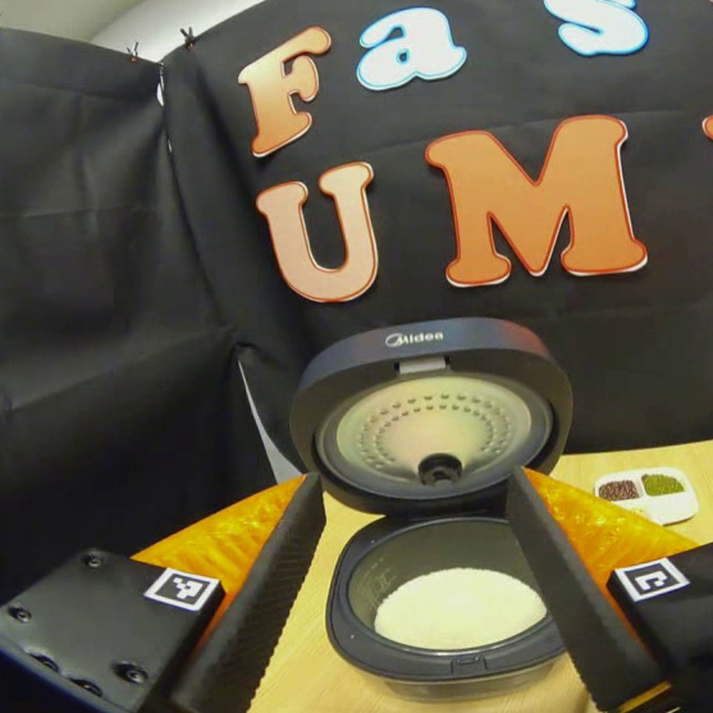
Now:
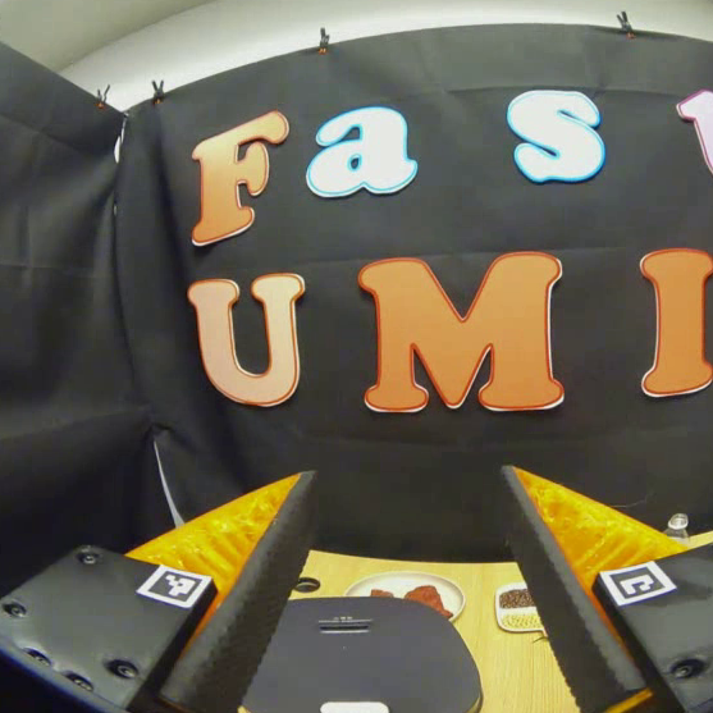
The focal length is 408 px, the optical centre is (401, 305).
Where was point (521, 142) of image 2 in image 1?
[563, 23]
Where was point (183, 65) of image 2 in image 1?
[207, 13]
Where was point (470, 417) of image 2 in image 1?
[555, 285]
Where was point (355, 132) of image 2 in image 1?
[397, 31]
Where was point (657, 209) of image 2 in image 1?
[709, 78]
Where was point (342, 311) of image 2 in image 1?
[413, 192]
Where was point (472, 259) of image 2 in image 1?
[537, 126]
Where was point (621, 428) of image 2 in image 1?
[708, 294]
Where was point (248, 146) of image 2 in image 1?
[293, 61]
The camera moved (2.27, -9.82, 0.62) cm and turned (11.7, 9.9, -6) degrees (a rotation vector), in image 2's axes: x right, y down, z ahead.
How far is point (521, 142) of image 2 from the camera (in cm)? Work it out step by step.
In image 1: (563, 23)
Lens distortion: too large to triangulate
Depth ≈ 70.3 cm
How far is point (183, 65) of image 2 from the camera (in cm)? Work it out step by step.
In image 1: (207, 13)
Lens distortion: too large to triangulate
Depth ≈ 102.4 cm
